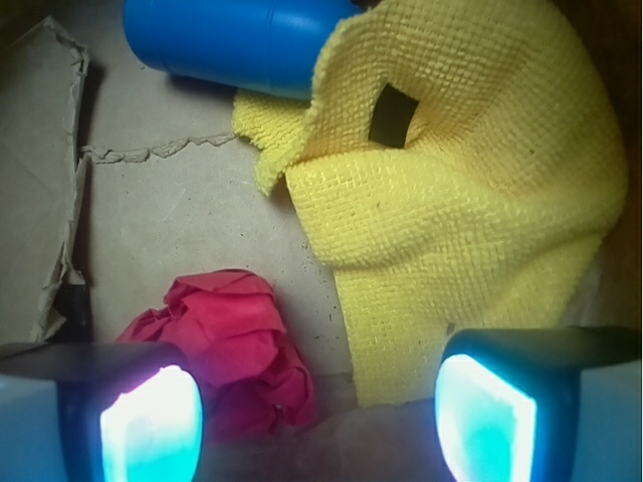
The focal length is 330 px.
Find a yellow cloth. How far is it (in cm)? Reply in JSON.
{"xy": [472, 226], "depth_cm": 8.6}
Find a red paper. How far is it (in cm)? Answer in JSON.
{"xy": [219, 316], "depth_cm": 8.1}
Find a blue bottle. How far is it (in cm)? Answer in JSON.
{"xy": [259, 45], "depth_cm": 9.8}
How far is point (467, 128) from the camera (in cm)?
9.6
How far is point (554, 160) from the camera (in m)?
0.080
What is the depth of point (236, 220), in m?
0.124
